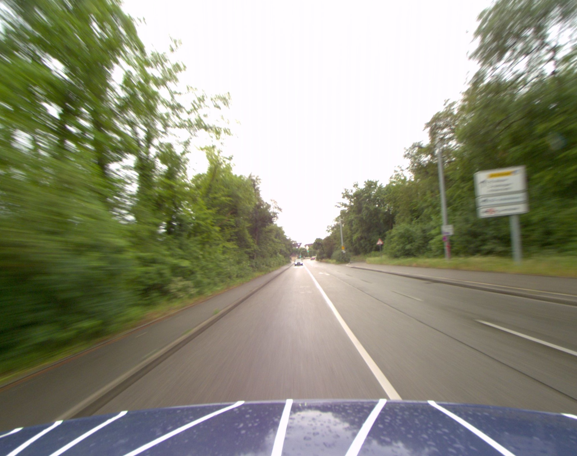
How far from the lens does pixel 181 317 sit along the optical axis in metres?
7.64

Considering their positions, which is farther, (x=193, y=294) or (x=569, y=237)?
(x=569, y=237)

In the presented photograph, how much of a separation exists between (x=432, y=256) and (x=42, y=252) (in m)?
26.0

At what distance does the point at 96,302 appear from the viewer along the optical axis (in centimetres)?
525

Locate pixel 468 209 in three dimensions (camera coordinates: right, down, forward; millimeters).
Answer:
(12573, -1213, 19493)

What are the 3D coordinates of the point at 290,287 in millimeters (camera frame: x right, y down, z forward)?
(81, 3476, 15826)

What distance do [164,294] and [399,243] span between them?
2724 centimetres

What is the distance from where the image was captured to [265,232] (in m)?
36.3

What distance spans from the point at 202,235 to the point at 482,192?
48.8 feet

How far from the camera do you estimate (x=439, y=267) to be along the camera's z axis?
19.7m

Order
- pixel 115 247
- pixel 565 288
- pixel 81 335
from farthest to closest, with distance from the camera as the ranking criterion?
pixel 565 288 > pixel 115 247 > pixel 81 335

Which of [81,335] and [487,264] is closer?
[81,335]

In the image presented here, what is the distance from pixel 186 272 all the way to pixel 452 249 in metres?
20.6

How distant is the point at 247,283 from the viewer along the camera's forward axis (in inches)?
716

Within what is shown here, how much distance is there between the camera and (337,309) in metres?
8.48

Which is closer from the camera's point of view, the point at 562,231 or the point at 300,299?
the point at 300,299

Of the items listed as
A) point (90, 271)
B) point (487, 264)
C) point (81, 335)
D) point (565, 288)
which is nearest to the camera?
point (81, 335)

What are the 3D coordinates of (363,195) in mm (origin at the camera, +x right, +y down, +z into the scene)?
(15720, -6525, 59406)

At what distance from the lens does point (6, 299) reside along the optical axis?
4.10 m

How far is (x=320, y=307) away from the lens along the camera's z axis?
901 cm

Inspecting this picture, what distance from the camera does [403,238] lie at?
1161 inches

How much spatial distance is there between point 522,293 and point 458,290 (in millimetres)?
2360

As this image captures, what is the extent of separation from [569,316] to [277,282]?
1540 cm
